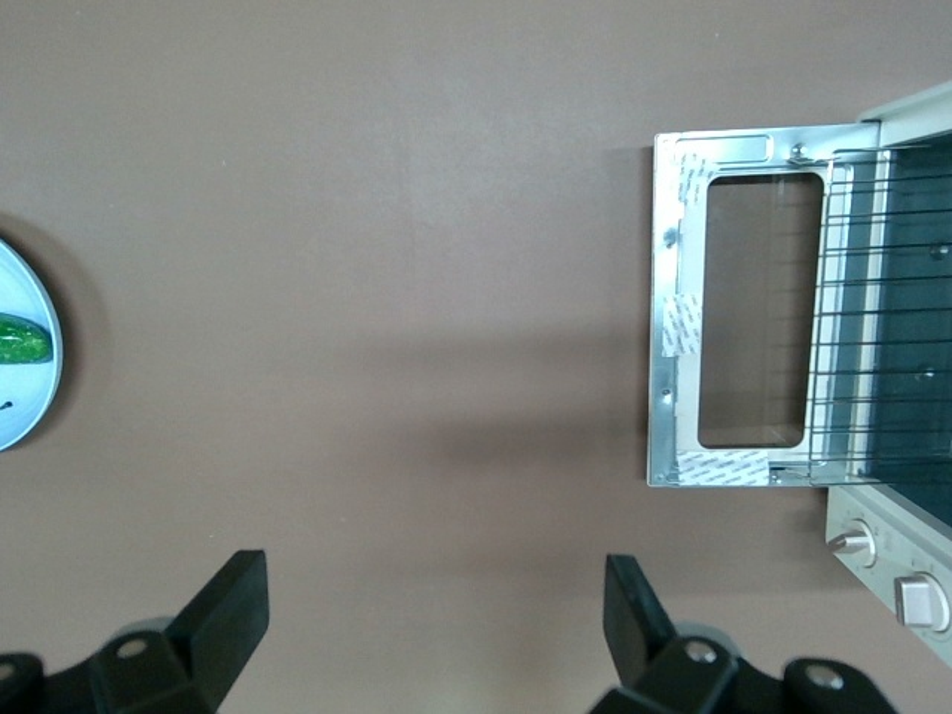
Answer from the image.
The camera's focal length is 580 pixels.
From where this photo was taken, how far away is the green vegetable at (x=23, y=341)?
0.493 metres

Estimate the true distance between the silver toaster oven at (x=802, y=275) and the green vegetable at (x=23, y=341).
0.676 metres

